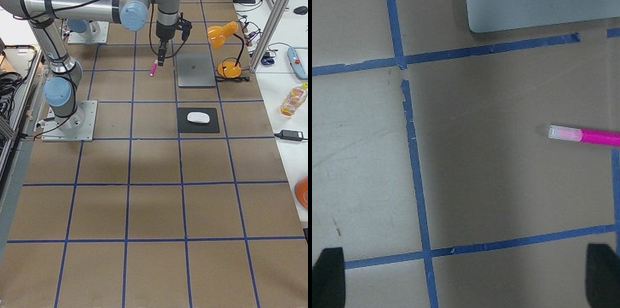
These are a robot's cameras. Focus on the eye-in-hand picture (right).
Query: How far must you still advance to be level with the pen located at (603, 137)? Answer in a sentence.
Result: Only counting the approach direction, the pen located at (603, 137) is forward of the fingertip plane by 30.5 centimeters.
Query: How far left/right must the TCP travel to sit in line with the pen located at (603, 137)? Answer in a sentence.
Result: The left-right offset of the pen located at (603, 137) with respect to the end effector is 18.5 centimeters right.
